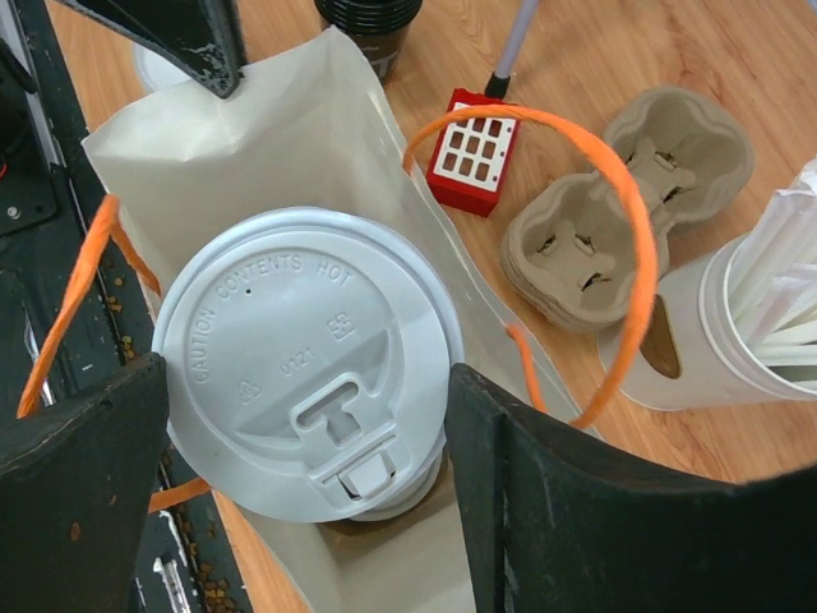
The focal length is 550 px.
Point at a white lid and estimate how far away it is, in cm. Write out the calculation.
Position in the image: (308, 332)
Endpoints: (265, 515), (342, 213)
Size in the image = √((342 − 265)² + (515 − 213)²) = 312 px
Physical size ≈ 8.2 cm
Depth = focal length × physical size / size in the image = 550 × 8.2 / 312 = 14.5 cm
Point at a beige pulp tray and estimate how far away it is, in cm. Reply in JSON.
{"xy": [677, 137], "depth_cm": 44.8}
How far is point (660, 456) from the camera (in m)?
0.437
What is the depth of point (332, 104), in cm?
23.1
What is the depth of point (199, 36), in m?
0.198
